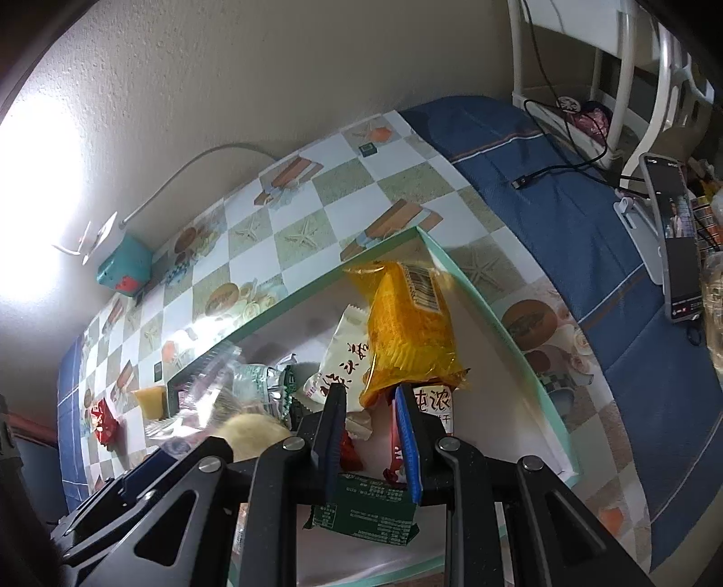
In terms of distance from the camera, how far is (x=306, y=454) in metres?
0.078

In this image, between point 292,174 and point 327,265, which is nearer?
point 327,265

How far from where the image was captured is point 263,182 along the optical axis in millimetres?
344

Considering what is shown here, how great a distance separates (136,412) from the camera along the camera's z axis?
269 millimetres

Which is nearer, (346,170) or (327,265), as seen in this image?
(327,265)

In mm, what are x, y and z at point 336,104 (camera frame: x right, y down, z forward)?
(-45, -315, 318)

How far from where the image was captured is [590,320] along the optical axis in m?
0.179

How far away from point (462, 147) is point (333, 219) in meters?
0.188

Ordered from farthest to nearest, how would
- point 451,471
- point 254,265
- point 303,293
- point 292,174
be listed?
point 292,174 → point 254,265 → point 303,293 → point 451,471

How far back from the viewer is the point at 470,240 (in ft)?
0.776

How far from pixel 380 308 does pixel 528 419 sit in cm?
13.6

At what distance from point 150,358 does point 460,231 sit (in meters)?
0.413

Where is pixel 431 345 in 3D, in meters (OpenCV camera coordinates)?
(0.037, 0.016, 0.157)

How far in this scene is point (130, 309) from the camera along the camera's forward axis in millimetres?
356

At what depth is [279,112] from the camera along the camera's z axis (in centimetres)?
30.0

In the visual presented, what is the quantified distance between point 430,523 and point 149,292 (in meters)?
0.482

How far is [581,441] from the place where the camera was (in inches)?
5.86

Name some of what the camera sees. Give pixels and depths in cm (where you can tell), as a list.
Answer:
- stand (637,235)
- orange snack packet (407,324): 16.4 cm
